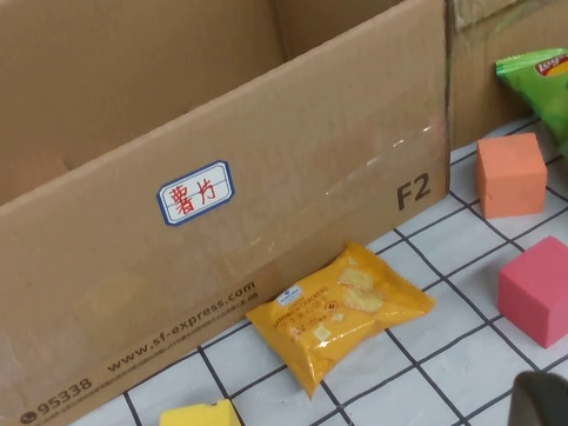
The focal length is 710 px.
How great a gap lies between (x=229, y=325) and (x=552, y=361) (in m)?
0.176

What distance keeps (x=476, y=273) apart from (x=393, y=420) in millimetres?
106

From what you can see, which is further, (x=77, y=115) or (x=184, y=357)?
(x=77, y=115)

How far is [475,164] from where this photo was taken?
47.5 centimetres

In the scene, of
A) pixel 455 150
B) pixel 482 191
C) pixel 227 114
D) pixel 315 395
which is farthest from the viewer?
pixel 455 150

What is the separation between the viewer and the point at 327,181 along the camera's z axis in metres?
0.384

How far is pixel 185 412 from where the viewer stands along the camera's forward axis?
0.339m

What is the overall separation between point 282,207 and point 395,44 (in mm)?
100

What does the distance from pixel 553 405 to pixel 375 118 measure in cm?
29.2

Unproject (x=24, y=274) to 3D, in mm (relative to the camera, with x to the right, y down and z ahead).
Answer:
(-113, 27, 311)

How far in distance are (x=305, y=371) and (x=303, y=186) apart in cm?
9.7

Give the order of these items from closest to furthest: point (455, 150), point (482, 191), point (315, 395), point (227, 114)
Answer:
point (227, 114) < point (315, 395) < point (482, 191) < point (455, 150)

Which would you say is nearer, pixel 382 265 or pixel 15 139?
pixel 382 265

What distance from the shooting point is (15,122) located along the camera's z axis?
1.594 ft

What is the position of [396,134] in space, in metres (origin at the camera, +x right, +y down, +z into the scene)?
(0.062, -0.043, 0.395)

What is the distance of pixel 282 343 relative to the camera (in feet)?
1.238

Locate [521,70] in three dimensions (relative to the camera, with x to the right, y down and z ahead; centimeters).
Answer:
(14.7, -8.9, 44.8)

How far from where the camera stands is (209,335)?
0.408 metres

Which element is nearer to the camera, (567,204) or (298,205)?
(298,205)

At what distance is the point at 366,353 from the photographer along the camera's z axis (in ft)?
1.264

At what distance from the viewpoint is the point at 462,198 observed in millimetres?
455

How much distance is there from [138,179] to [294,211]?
9.8 centimetres

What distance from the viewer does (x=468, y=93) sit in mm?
454
